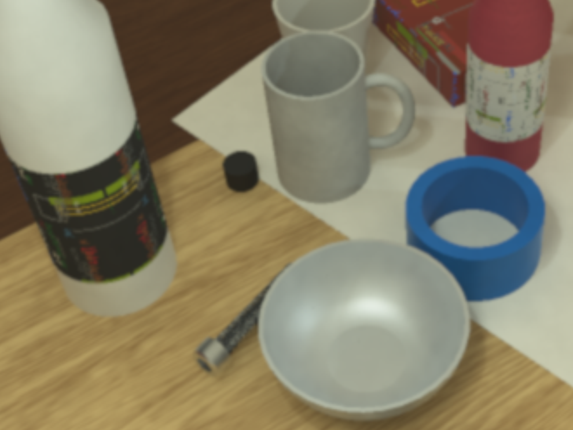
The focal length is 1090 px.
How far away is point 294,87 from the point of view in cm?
85.9

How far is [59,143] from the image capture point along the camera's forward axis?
2.212 feet

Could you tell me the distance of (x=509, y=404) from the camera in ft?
2.390

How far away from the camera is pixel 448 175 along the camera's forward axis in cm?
80.8

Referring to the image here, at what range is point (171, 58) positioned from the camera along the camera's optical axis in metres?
2.012

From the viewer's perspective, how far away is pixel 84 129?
0.673m

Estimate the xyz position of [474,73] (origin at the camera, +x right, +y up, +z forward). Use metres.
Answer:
(0.138, 0.103, 0.798)

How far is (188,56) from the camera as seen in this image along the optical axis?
2011 mm

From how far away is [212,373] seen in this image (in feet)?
2.491

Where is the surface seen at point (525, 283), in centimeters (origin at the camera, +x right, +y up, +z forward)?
(17.3, -5.0, 79.0)

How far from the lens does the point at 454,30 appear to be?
923mm
